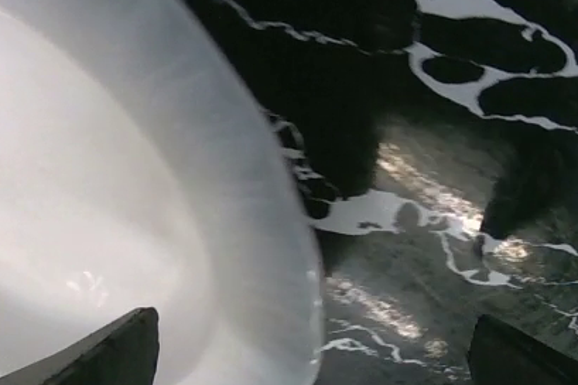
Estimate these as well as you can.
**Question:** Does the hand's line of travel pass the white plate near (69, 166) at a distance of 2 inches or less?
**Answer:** No.

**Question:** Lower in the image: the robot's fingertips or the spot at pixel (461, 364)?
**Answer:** The spot at pixel (461, 364).

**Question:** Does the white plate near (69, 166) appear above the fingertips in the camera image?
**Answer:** Yes.

